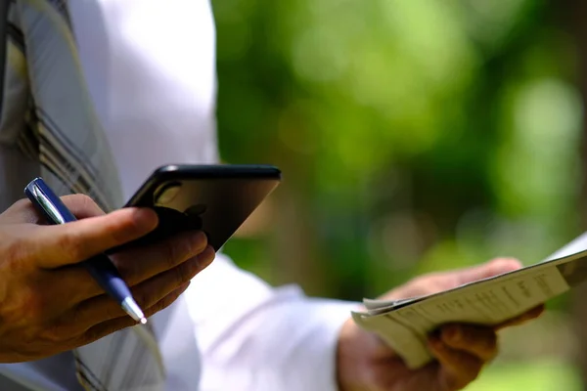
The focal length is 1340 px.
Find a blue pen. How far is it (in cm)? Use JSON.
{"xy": [91, 264], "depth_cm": 94.1}
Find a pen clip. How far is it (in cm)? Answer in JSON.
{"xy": [48, 202], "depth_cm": 97.4}
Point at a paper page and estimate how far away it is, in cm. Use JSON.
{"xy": [471, 307], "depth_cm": 134.6}
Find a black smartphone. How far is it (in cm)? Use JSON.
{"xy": [205, 197], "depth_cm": 98.7}
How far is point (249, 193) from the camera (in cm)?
102.2
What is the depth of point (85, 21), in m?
1.40
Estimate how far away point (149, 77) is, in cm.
149.6
